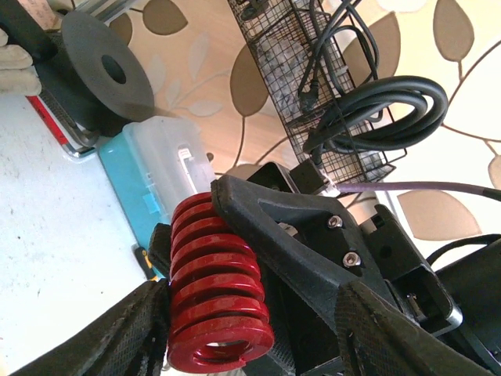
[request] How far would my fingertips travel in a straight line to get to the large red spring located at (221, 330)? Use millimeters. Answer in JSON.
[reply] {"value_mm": 22}
